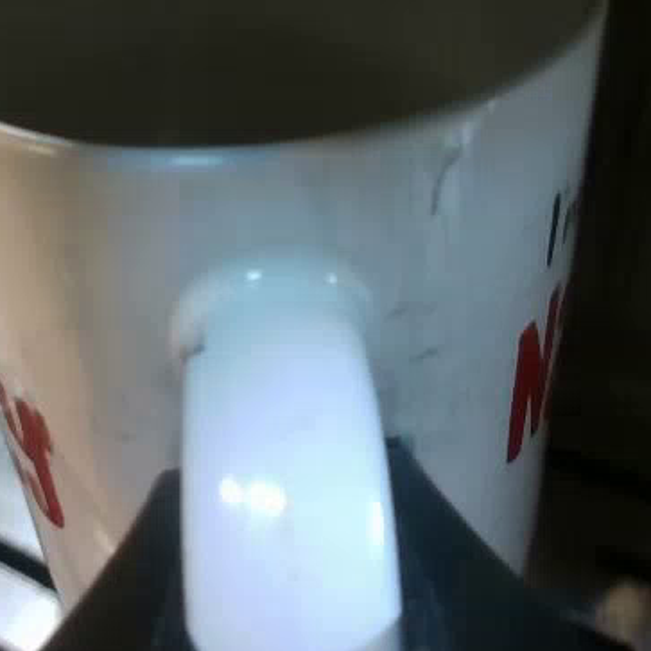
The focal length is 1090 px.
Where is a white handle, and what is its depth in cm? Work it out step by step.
Position in the image: (284, 452)
Edge pixels: (182, 503), (390, 503)
Size in the image = 390 − 182 = 208 px
True size ≈ 1.6 cm
Depth = focal length × true size / size in the image = 1090 × 1.6 / 208 = 8.4 cm
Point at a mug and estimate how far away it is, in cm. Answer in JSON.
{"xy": [230, 183], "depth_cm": 9.8}
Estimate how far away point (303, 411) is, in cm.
9.0
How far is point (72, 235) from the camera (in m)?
0.105
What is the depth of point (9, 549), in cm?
18.4
